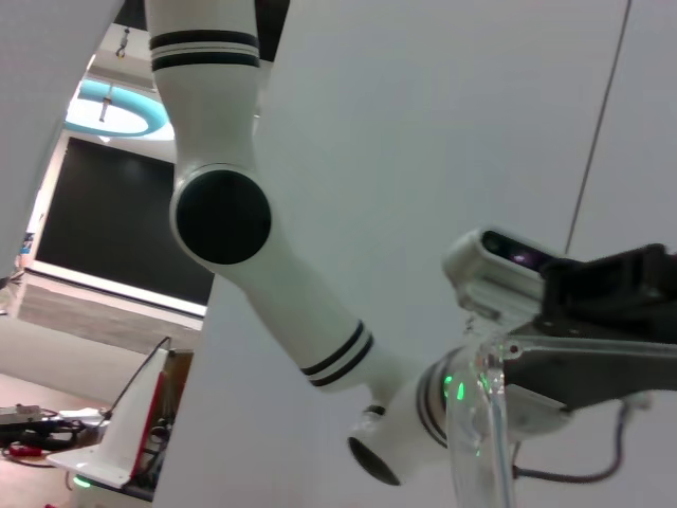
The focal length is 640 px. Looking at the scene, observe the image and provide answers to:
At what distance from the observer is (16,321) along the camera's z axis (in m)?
4.354

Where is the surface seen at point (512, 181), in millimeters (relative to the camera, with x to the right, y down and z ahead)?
(197, -87, 757)

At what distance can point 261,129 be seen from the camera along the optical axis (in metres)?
0.795

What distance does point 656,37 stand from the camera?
759 millimetres

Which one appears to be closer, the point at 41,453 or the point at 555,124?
the point at 555,124

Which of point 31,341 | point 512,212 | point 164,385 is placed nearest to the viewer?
point 512,212

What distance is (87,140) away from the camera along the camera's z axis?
15.792ft

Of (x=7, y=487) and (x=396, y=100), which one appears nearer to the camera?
(x=396, y=100)

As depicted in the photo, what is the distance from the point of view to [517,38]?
2.550 ft

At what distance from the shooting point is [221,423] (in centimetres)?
77.4

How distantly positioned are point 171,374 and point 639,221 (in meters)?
1.826

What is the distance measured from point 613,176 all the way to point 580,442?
1.011 feet

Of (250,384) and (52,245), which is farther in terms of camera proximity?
(52,245)

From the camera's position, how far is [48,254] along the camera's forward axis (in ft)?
15.615

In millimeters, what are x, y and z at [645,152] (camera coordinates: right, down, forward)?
(346, -118, 746)

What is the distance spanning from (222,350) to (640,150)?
1.786 feet

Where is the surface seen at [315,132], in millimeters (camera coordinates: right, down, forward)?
(-37, -151, 790)

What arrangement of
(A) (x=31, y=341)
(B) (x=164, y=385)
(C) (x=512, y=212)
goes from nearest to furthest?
(C) (x=512, y=212) < (B) (x=164, y=385) < (A) (x=31, y=341)

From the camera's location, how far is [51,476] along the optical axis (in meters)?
2.473

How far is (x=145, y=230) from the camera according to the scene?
4.686m

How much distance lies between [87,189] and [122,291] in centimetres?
80.9

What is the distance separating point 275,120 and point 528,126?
30.5cm

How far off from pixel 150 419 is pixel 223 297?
158.7cm
